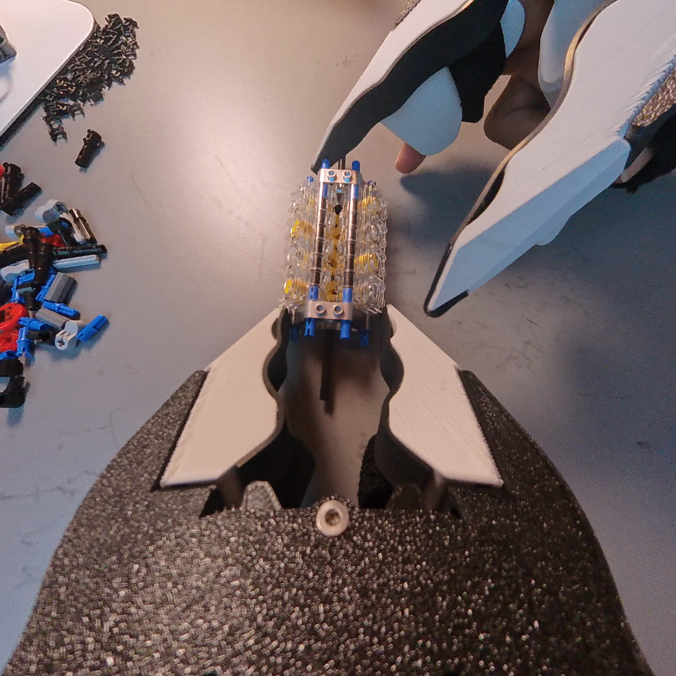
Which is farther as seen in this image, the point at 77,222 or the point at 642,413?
the point at 77,222

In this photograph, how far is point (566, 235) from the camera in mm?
166

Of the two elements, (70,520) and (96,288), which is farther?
(96,288)

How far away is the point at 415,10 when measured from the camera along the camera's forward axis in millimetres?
117

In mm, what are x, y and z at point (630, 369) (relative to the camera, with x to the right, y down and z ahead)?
(150, 16, 145)

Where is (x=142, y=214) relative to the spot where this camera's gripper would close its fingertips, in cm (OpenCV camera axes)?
(-11.9, -6.1, 1.9)

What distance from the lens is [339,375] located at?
0.479ft

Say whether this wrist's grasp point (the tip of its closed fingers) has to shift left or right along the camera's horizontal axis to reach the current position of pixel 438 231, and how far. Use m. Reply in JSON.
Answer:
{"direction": "right", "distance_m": 0.059}

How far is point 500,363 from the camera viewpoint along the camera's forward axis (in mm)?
147

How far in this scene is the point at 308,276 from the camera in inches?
5.38

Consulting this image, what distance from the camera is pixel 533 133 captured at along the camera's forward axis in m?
0.084

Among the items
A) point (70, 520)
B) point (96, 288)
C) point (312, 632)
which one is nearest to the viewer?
point (312, 632)

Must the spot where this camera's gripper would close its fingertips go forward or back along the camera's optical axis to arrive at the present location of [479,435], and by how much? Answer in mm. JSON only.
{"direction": "back", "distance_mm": 80}

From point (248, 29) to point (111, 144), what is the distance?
5.34 inches

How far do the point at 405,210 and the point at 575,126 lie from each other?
10.0 centimetres

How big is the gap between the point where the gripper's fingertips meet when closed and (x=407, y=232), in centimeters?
6.5

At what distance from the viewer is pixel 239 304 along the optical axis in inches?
6.17

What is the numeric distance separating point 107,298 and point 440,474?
18.6 cm

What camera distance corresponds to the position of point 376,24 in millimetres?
214

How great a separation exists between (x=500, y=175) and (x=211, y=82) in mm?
221

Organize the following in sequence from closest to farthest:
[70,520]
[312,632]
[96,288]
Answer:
[312,632], [70,520], [96,288]

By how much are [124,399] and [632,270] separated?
283 millimetres

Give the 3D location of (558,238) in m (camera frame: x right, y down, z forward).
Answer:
(0.129, -0.058, 0.166)

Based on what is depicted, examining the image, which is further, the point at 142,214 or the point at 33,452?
the point at 142,214

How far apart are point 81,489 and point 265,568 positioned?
14.2 cm

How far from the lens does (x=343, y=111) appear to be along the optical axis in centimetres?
13.2

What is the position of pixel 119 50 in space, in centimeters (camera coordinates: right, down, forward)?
(-15.7, -20.7, 20.4)
